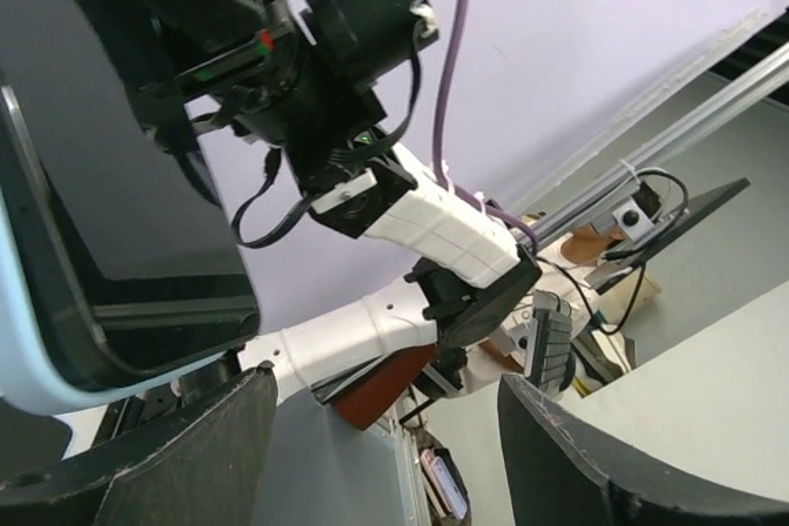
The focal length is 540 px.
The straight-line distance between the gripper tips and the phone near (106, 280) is 2.9 in.
